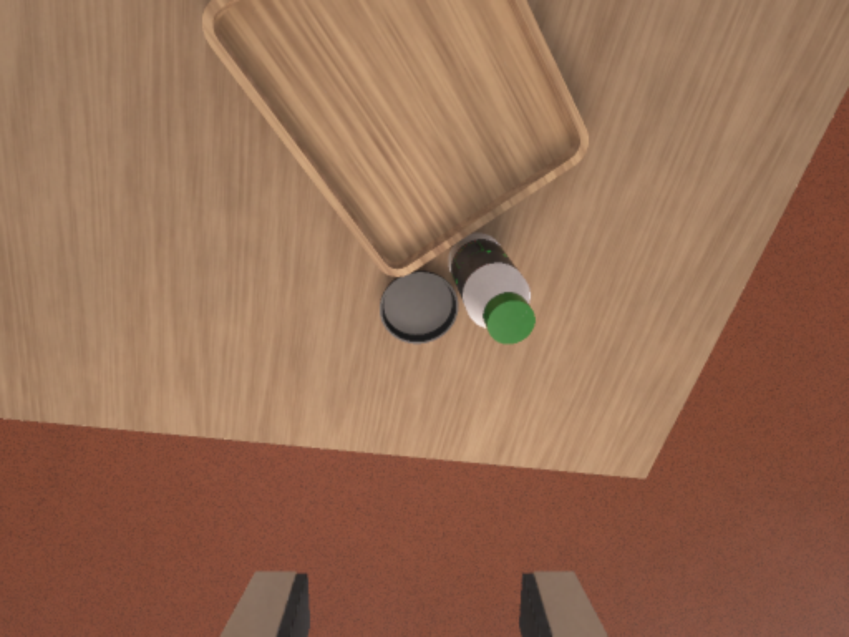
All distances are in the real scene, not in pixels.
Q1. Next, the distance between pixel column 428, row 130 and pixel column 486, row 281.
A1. Approximately 12 centimetres.

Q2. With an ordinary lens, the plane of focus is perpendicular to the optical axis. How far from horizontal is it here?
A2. Approximately 27°.

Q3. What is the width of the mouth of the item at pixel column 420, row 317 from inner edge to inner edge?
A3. Approximately 6 centimetres.

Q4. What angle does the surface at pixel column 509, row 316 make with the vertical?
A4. Approximately 90°.

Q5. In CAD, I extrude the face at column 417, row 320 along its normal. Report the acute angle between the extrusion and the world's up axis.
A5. Approximately 0°.

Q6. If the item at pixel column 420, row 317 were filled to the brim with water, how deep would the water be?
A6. Approximately 1 centimetre.

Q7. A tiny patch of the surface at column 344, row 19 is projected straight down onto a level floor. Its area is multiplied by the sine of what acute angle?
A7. Approximately 90°.

